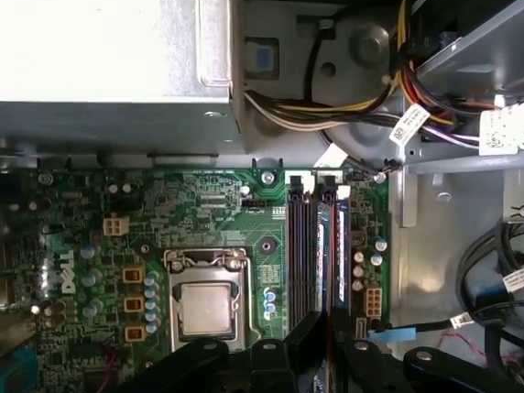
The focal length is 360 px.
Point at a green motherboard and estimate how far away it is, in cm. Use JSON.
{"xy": [103, 246], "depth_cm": 22.1}
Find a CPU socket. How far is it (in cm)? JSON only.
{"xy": [208, 278], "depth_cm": 22.5}
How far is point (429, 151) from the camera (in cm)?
24.4
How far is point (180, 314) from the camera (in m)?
0.225
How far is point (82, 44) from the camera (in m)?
0.080
